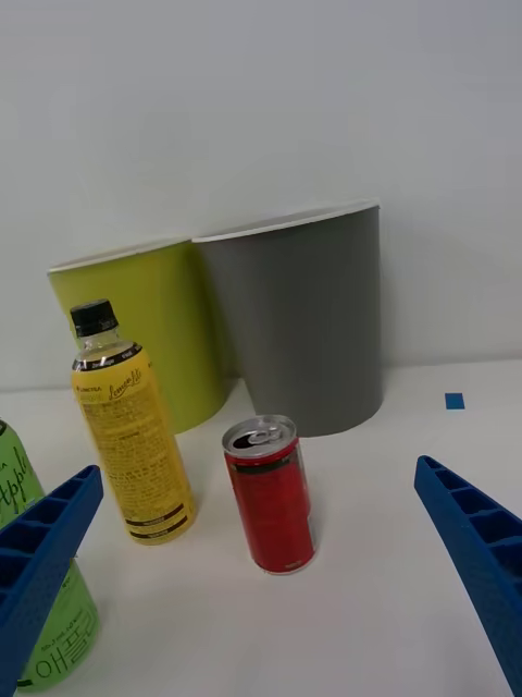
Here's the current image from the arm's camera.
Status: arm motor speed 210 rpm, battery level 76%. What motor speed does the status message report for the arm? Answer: The status message reports an arm motor speed of 210 rpm.
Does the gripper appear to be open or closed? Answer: The gripper appears to be open, with its two blue fingers spread apart.
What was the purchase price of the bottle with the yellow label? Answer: The purchase price of the bottle cannot be determined from the photo.
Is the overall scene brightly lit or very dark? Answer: The scene is brightly lit.
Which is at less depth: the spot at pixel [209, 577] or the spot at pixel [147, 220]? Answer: the spot at pixel [209, 577]
